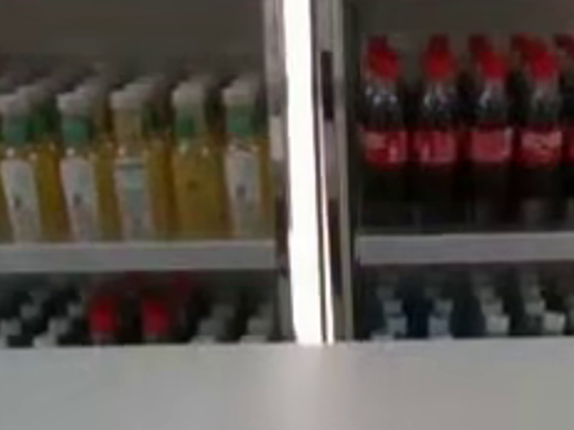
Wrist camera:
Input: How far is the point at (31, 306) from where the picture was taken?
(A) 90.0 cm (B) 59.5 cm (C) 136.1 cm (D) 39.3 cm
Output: (C)
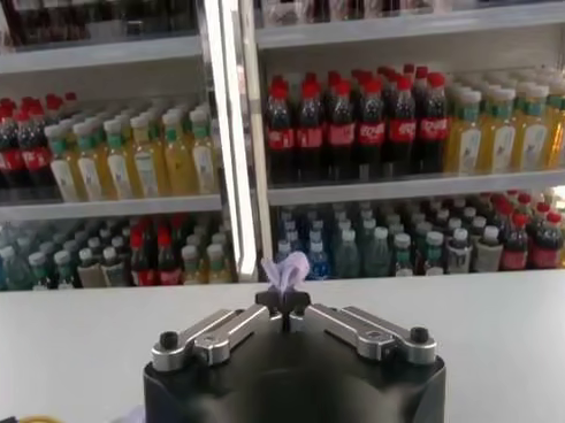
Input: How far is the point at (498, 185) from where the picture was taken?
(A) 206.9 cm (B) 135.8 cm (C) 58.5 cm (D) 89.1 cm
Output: (D)
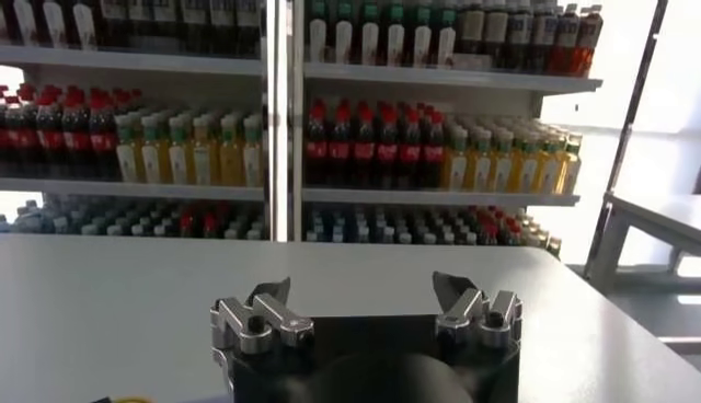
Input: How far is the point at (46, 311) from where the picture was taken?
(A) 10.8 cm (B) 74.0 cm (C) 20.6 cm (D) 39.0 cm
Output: (D)
